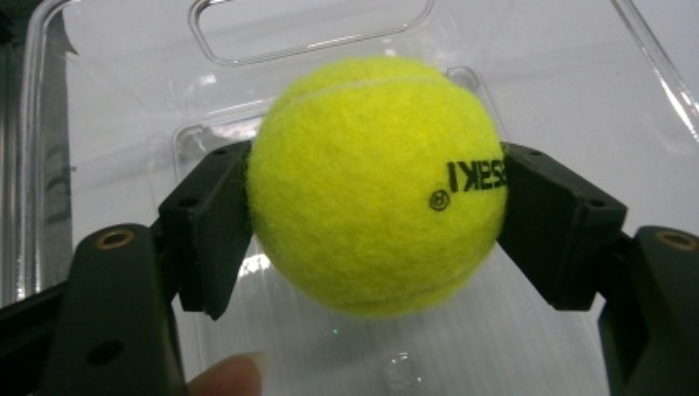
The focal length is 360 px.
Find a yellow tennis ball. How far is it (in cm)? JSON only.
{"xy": [375, 187], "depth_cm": 7.7}
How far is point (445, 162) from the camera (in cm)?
8.0
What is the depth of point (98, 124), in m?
0.17
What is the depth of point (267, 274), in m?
0.15
